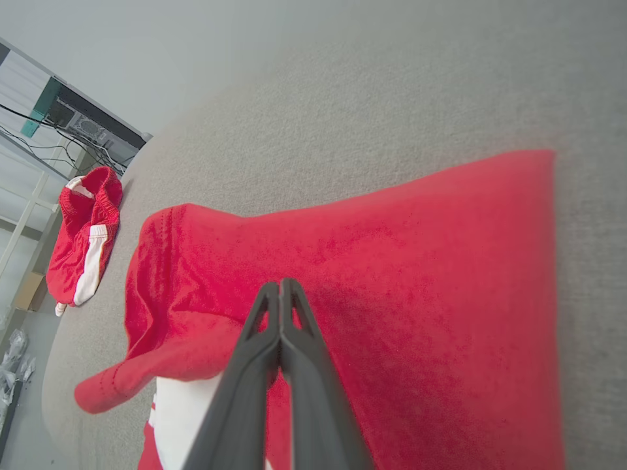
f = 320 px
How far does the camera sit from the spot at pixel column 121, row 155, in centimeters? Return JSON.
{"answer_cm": 123.7}

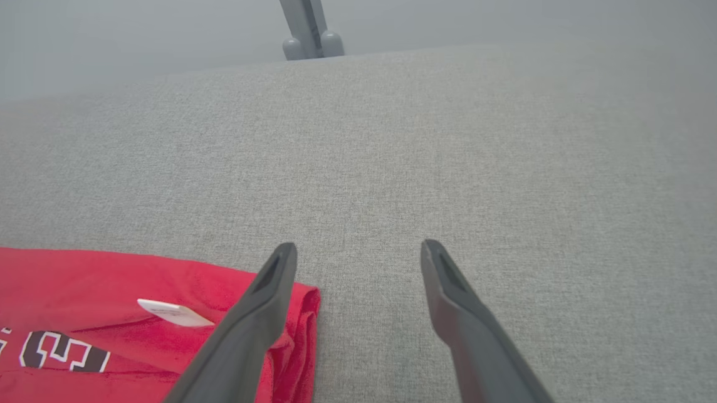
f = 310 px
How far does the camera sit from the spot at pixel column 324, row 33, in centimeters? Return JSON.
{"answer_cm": 57.1}

